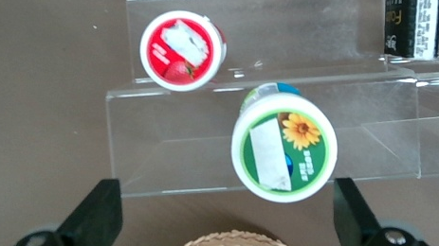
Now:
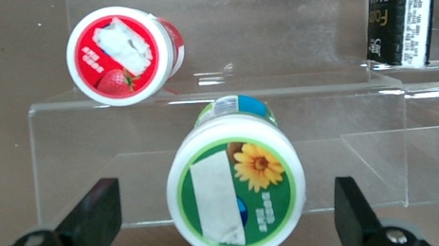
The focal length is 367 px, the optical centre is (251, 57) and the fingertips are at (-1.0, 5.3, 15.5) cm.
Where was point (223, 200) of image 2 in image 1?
[274, 156]
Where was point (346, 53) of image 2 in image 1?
[366, 48]
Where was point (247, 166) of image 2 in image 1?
[293, 130]
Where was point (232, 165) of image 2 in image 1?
[281, 129]
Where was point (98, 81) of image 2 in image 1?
[165, 71]
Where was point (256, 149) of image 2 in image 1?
[299, 117]
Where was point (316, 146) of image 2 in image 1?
[341, 125]
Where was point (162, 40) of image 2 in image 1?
[216, 37]
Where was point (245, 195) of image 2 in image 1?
[291, 152]
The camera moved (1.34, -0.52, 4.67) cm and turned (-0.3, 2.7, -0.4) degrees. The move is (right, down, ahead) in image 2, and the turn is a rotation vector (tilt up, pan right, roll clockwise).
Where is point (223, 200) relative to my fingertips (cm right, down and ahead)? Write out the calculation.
Same point in image 1: (274, 156)
Lens distortion: small
With the camera's turn undone = (274, 156) rotated by (0.3, -2.7, 0.4) degrees = (256, 154)
Shift in y = 154 − 200 = -46 px
Pixels from centre = 154 − 57 = 97 px
Depth = (focal length × move down − pixels from centre × move ahead) / shift = (367 × (-0.52) − 97 × 4.67) / (-46) = (-190.84 − 452.99) / (-46) = -643.83 / (-46) = 14.0 cm
Right of the camera = (x − centre x) × depth / focal length = (223 − 251) × 14.0 / 367 = -1.1 cm
Down from the camera = (y − centre y) × depth / focal length = (200 − 57) × 14.0 / 367 = 5.5 cm
Offset = (right, down, depth) − fingertips = (-1.1, 5.5, 14.0) − (-1.0, 5.3, 15.5) = (-0.1, 0.2, -1.5) cm
Would the fingertips close on that exact spot? yes
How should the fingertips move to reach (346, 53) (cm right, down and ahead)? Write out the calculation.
Same point in image 1: (366, 48)
Lens distortion: small
With the camera's turn undone = (366, 48) rotated by (0.3, -2.7, 0.4) degrees = (347, 47)
Shift in y = 47 − 53 = -6 px, too small to triangulate
Estimated depth ≈ 30.1 cm
Right of the camera = (x − centre x) × depth / focal length = (346 − 251) × 30.1 / 367 = 7.8 cm
Down from the camera = (y − centre y) × depth / focal length = (53 − 57) × 30.1 / 367 = -0.3 cm
Offset = (right, down, depth) − fingertips = (7.8, -0.3, 30.1) − (-1.0, 5.3, 15.5) = (8.8, -5.6, 14.6) cm
Would the fingertips close on that exact spot? no
